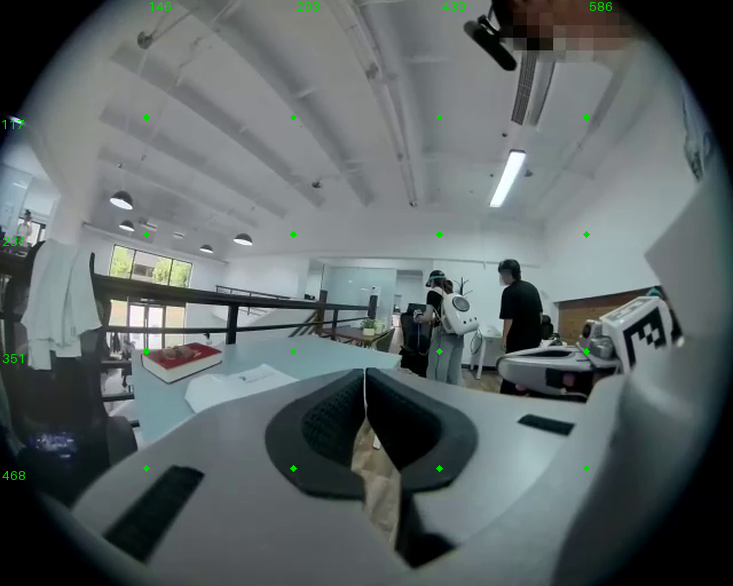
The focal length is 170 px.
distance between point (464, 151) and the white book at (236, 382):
363 cm.
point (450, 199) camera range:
344 cm.
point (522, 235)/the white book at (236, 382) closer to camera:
The white book at (236, 382).
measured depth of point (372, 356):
107 cm.
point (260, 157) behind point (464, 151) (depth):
60 cm.
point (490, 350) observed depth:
279 cm.
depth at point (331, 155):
263 cm.
